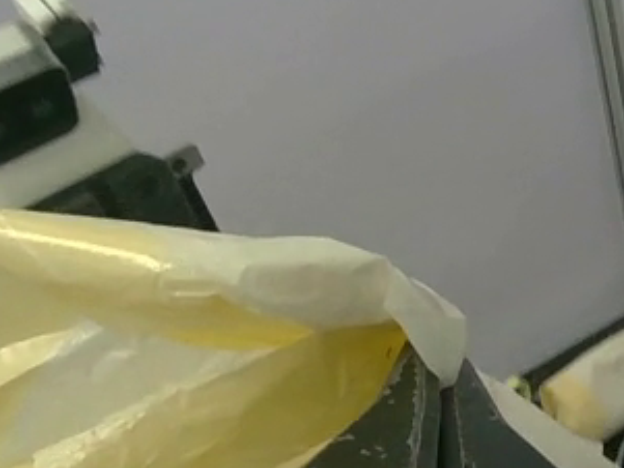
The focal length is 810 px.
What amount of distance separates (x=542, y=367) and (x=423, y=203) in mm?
268

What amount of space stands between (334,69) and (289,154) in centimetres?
10.1

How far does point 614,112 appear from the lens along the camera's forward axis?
3.150 feet

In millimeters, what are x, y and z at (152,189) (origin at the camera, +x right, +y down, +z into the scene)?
(-57, -16, 313)

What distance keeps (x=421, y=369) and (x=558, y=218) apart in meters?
0.925

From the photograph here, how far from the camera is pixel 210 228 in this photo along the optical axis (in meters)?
0.325

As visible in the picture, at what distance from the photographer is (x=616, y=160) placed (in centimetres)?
99.8

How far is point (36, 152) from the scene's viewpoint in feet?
1.016

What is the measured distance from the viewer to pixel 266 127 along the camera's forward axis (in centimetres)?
85.8

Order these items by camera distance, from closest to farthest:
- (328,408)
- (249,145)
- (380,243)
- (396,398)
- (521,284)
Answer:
(396,398) → (328,408) → (249,145) → (380,243) → (521,284)

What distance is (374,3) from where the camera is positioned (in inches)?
33.22

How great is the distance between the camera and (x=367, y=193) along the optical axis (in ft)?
3.012

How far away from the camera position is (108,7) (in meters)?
0.778

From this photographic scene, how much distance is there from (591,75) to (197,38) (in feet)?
1.518

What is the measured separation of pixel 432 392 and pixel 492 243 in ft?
2.918

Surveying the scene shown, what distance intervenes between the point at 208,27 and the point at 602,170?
20.32 inches

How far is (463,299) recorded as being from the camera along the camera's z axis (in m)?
1.006

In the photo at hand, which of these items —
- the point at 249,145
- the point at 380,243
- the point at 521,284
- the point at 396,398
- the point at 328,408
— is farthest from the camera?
the point at 521,284

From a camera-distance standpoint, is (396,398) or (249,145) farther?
(249,145)

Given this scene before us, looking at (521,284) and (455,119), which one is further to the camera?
(521,284)

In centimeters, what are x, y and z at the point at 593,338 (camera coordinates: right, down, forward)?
(36.4, 13.6, 100.8)

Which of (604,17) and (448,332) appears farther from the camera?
(604,17)

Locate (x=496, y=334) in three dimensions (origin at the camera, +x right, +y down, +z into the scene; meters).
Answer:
(0.242, 0.132, 1.042)
